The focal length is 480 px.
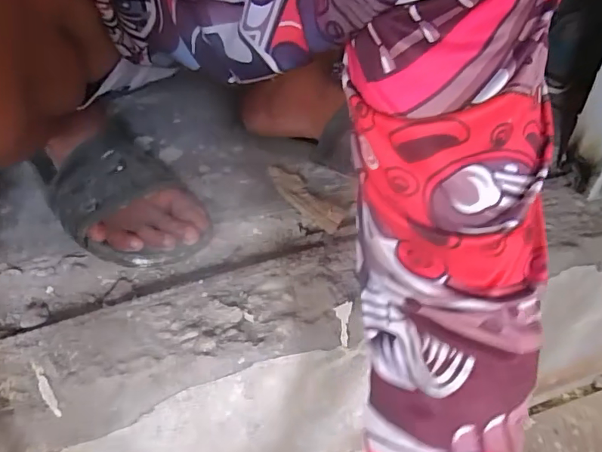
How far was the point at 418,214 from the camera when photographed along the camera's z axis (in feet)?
0.74

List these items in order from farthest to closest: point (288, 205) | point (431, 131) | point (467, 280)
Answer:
point (288, 205)
point (467, 280)
point (431, 131)

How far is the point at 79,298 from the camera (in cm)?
45.8

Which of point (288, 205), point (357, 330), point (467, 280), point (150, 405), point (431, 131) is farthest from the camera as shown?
point (288, 205)

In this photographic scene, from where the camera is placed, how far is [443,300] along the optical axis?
0.23 m

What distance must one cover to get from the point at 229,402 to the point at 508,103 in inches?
13.45

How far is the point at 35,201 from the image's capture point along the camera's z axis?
545 mm

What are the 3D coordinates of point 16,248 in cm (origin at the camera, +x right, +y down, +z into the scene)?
(-29.6, 2.3, 49.4)

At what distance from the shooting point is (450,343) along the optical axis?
0.24 m

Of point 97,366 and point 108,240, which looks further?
point 108,240

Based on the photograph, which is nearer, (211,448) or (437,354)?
(437,354)

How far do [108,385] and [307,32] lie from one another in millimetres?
321

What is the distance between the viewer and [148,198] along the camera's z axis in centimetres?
48.2

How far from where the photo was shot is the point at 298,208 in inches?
21.07

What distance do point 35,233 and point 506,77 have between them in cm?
48.3

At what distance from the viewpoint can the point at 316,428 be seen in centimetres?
51.3

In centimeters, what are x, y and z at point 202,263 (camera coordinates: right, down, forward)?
(-10.1, 3.8, 49.0)

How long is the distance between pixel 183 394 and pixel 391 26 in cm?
32.8

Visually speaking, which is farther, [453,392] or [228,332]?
[228,332]

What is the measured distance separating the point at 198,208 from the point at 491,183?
33.9 cm

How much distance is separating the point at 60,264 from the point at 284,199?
0.24 meters

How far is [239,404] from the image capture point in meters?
0.44

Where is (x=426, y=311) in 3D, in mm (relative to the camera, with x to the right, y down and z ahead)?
(63, 43, 243)
